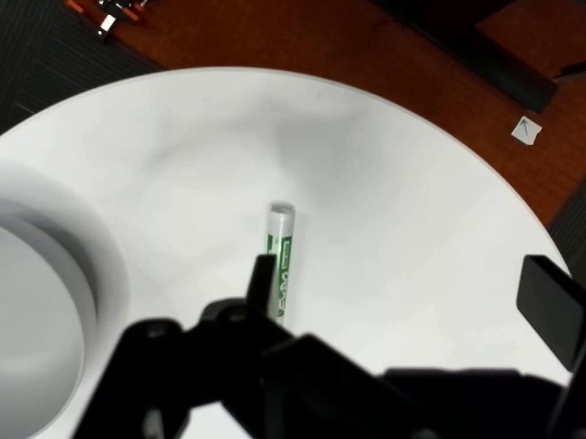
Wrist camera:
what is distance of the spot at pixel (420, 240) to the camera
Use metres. The spot at pixel (420, 240) sits about 0.341m away.
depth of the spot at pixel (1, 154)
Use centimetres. The camera is 32.3cm from the spot at pixel (1, 154).
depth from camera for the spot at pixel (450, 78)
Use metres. 1.023m from the camera.
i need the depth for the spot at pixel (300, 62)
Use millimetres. It's roughly 1020mm from the lens.
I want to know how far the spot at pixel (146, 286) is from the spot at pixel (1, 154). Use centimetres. Roughly 13.6cm in a straight line.
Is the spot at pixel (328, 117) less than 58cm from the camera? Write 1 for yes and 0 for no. 1
